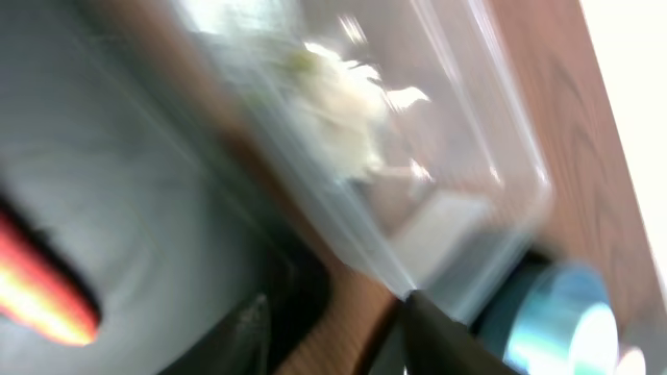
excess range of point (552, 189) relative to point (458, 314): 21.7cm
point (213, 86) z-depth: 20.9cm
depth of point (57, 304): 16.9cm
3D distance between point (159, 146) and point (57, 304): 9.6cm
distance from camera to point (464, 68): 21.0cm
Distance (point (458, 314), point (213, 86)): 19.7cm
